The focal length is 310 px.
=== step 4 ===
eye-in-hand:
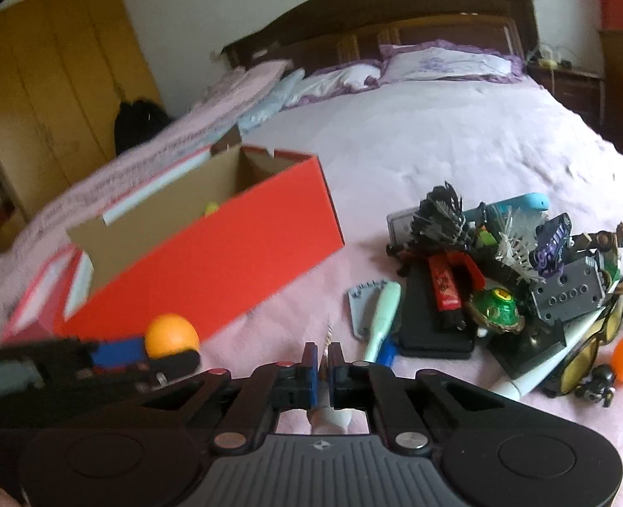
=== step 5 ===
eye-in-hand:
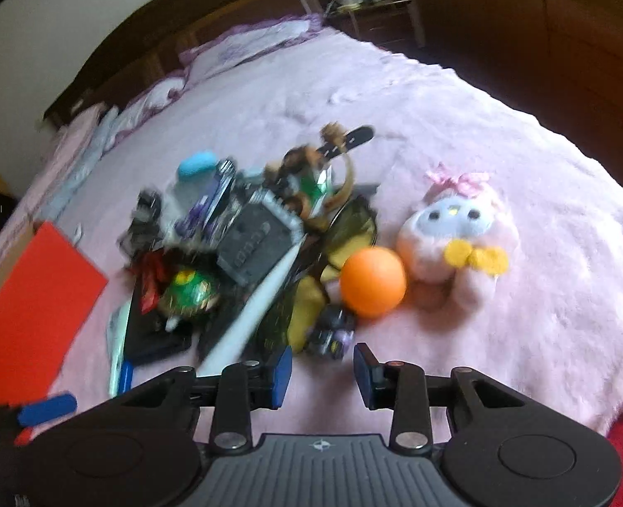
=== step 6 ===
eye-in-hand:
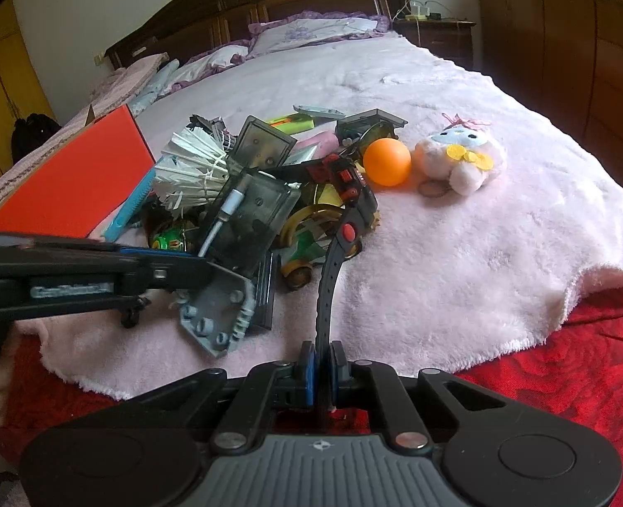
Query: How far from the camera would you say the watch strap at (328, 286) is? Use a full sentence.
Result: The watch strap at (328, 286) appears at a camera distance of 141 mm.
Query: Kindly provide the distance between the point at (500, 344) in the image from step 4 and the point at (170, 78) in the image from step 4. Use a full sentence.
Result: Going straight from the point at (500, 344) in the image from step 4 to the point at (170, 78) in the image from step 4 covers 2985 mm.
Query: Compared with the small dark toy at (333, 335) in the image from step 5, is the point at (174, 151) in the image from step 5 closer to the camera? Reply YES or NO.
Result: NO
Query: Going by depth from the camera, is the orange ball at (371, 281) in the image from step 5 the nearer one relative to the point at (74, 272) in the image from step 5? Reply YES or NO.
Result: YES
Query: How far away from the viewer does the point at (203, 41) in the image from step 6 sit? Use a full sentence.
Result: The camera is separated from the point at (203, 41) in the image from step 6 by 1565 mm.
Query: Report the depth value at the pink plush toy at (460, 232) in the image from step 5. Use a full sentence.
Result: The pink plush toy at (460, 232) in the image from step 5 appears at a camera distance of 161 mm.
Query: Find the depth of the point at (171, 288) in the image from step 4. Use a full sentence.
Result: The estimated depth of the point at (171, 288) in the image from step 4 from the camera is 283 mm.
